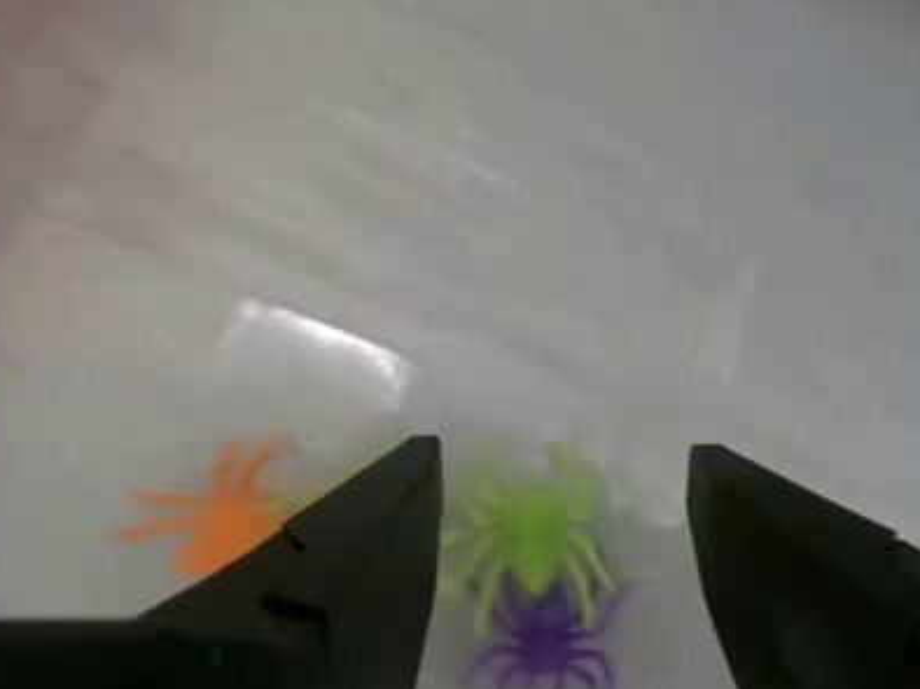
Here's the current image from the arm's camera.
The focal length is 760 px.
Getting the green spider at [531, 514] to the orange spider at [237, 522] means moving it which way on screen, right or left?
left

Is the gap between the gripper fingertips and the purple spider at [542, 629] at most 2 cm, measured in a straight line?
no

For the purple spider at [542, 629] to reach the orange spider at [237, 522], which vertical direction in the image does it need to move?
up

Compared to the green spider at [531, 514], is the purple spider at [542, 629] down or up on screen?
down

